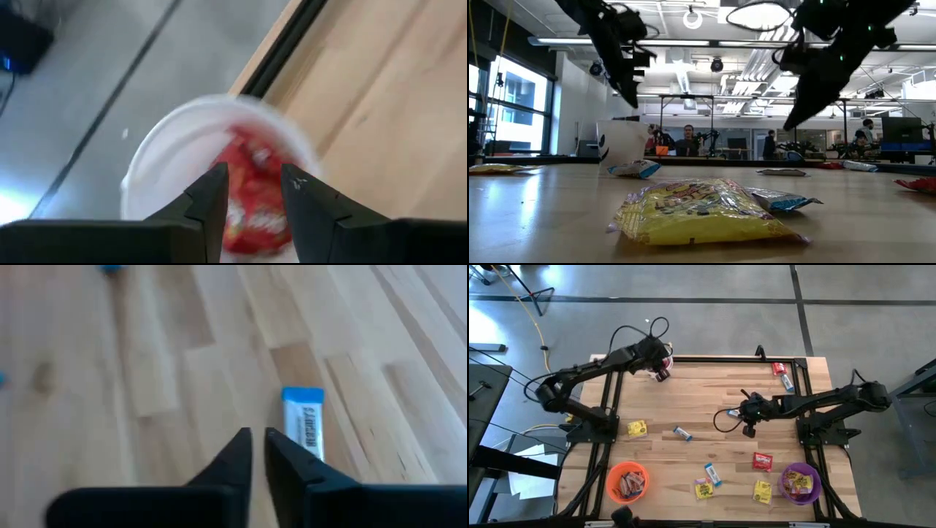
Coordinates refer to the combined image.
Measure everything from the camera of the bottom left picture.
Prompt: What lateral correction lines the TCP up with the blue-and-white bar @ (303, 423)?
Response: Maybe 4.0cm to the right.

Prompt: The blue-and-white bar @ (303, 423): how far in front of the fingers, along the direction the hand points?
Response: Looks like 7.0cm.

